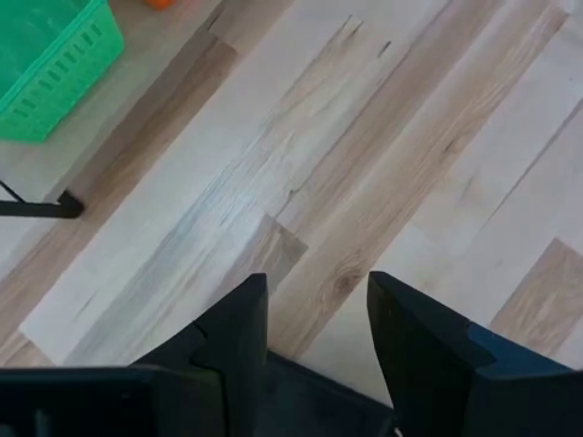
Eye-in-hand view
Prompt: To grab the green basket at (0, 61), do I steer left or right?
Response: Going by the photo, left.

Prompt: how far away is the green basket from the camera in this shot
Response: Close to 10.9 in.

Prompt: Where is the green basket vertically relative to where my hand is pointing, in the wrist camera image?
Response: Target offset 2.7 in up.

